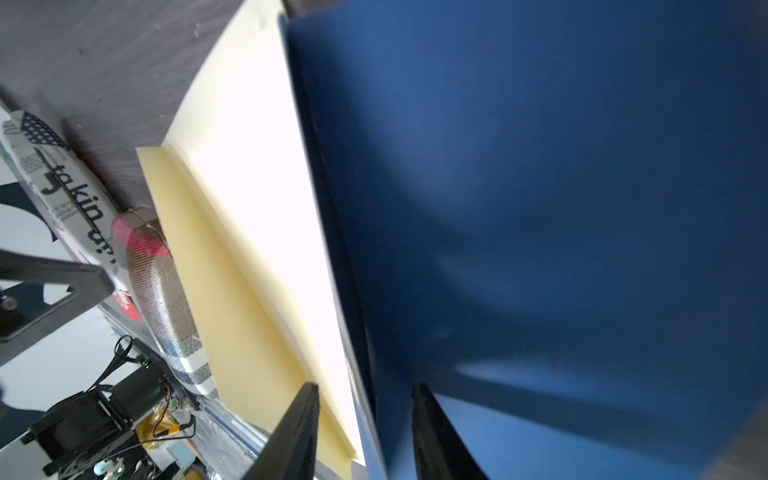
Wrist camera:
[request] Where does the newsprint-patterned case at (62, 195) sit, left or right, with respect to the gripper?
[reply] Left.
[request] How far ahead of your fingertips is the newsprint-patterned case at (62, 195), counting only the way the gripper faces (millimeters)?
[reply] 122 mm.
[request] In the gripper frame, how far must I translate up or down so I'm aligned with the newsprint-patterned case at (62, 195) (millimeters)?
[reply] Up 30 mm.
